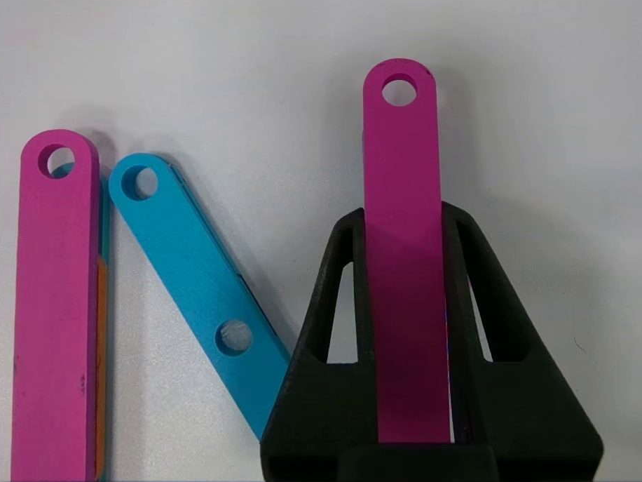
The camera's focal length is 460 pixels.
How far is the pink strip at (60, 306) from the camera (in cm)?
12.2
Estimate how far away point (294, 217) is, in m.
0.135
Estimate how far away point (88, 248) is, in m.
0.122
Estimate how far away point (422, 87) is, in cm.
12.2
